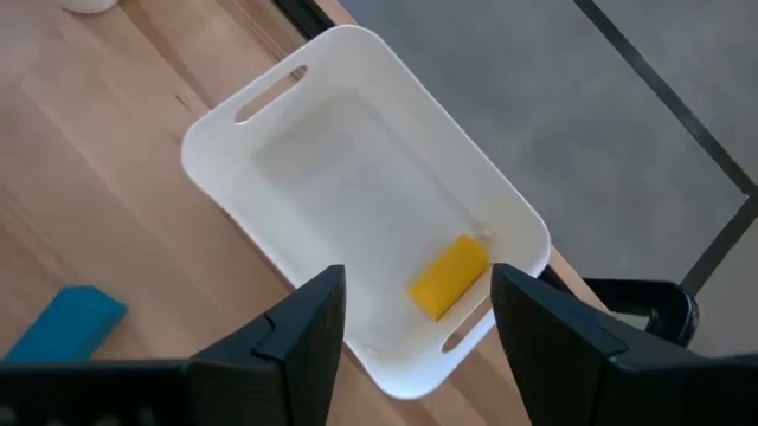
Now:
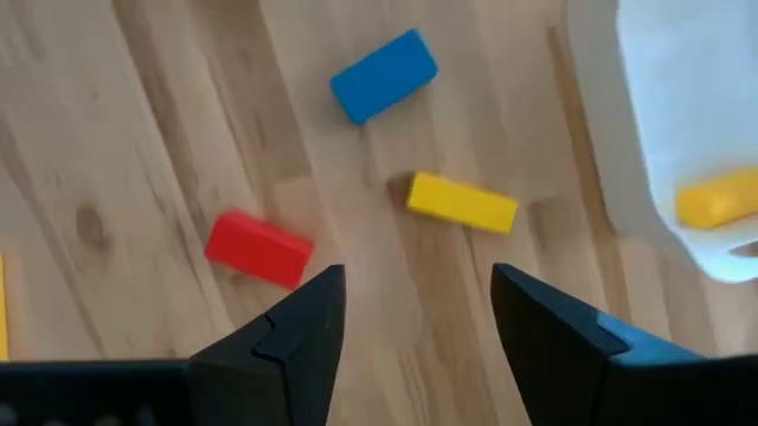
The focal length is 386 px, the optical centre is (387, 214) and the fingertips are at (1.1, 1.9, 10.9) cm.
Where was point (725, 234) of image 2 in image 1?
[443, 325]
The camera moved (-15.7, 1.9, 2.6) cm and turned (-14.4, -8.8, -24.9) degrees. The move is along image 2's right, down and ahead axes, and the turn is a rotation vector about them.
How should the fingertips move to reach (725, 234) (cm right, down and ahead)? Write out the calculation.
Same point in image 1: (443, 325)
Lens distortion: small
With the camera's turn undone = (443, 325) rotated by (14.4, 8.8, 24.9) degrees = (469, 255)
Disparity in x = 469 − 725 = -256 px
Pixels from centre = 469 − 387 = 82 px
Depth = (focal length × move right − pixels from centre × move ahead) ÷ disparity = (386 × (-15.7) − 82 × 2.6) ÷ (-256) = (-6060.2 − 213.2) ÷ (-256) = -6273.4 ÷ (-256) = 24.5 cm
Right of the camera ≈ 21.8 cm
Down from the camera ≈ 1.3 cm
Offset = (right, down, depth) − fingertips = (21.8, 1.3, 24.5) − (1.1, 1.9, 10.9) = (20.7, -0.6, 13.6) cm
If I closed now, would that point be between the fingertips? no
